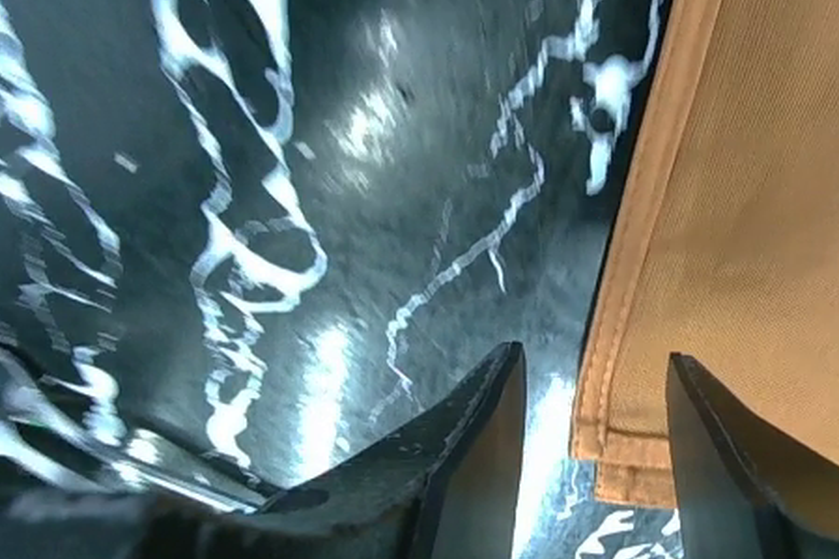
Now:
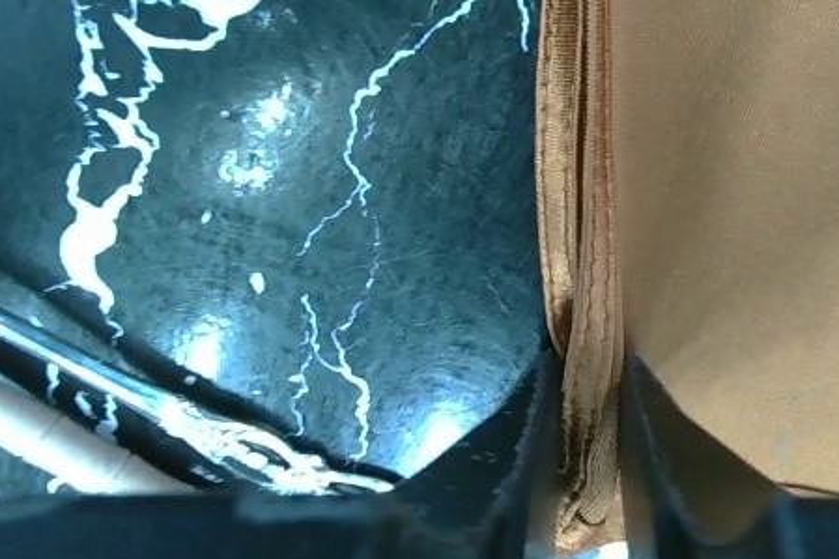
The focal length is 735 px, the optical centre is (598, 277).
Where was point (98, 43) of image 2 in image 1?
[216, 311]
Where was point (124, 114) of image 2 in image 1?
[238, 350]
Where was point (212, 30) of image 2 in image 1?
[287, 297]
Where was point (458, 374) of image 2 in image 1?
hidden
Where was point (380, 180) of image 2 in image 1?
[416, 376]
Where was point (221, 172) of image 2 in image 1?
[307, 380]
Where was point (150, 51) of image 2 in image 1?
[250, 312]
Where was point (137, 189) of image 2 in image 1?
[254, 393]
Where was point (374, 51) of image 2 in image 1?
[398, 299]
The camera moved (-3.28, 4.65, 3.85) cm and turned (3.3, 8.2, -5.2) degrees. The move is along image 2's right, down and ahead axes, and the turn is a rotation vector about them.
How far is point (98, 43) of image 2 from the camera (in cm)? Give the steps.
Same point in image 1: (216, 311)
Lens distortion: small
Corrected for the turn = (216, 311) rotated by (-3.3, -8.2, 5.2) degrees = (65, 315)
Parallax in y = 315 - 43 = 272 px
Pixels from centre = 315 - 277 = 38 px
Depth = (focal length × move down - pixels from centre × move ahead) / parallax = (735 × 4.65 - 38 × 3.85) / 272 = (3417.75 - 146.3) / 272 = 3271.45 / 272 = 12.0 cm
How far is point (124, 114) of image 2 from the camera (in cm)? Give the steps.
Same point in image 1: (238, 350)
Lens distortion: small
Corrected for the turn = (238, 350) rotated by (-3.3, -8.2, 5.2) degrees = (86, 360)
Parallax in y = 360 - 114 = 246 px
Pixels from centre = 360 - 277 = 83 px
Depth = (focal length × move down - pixels from centre × move ahead) / parallax = (735 × 4.65 - 83 × 3.85) / 246 = (3417.75 - 319.55) / 246 = 3098.2 / 246 = 12.6 cm
